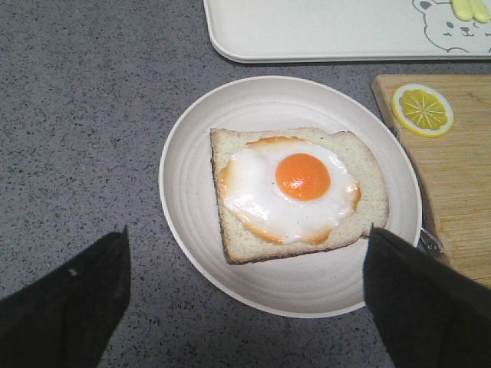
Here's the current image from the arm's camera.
The real width of the egg is roughly nine centimetres.
The bread is approximately fourteen centimetres in width.
